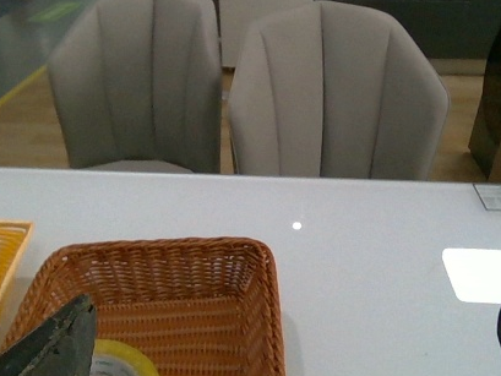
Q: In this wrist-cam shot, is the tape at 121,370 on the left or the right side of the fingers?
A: left
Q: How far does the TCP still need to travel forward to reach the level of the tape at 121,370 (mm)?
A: 211
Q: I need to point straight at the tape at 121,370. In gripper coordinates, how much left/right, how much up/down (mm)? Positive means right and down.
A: -124, 266
